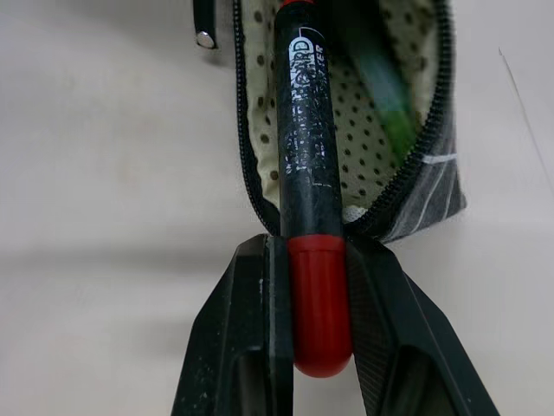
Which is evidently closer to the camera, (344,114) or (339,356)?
(339,356)

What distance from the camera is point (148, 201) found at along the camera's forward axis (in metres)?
0.132

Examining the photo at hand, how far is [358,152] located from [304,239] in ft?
0.178

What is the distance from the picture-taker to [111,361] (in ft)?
0.368

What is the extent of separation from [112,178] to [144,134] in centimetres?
2.2

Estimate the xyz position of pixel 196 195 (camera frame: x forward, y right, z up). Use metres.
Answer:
(0.137, -0.031, 0.005)

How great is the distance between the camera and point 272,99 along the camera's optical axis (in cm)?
12.2

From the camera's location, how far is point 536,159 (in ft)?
0.719

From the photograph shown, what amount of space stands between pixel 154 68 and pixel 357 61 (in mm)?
87

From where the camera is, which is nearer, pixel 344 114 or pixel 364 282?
pixel 364 282

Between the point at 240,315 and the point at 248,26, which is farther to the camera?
the point at 248,26

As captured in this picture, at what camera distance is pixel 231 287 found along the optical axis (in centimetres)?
6.8

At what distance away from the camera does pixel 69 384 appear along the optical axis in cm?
10.8

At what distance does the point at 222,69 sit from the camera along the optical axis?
16.0 centimetres

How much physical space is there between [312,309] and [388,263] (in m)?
0.020

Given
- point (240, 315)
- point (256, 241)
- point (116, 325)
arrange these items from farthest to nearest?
point (116, 325)
point (256, 241)
point (240, 315)

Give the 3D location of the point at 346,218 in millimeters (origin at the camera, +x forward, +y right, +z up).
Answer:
(97, 21, -3)

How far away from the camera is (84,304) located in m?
0.115

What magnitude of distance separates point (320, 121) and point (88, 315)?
9.9cm

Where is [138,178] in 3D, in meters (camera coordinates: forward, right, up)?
(0.134, -0.053, 0.012)

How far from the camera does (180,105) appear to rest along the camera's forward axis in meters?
0.148

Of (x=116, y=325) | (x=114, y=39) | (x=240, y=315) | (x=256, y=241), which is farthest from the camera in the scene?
(x=114, y=39)
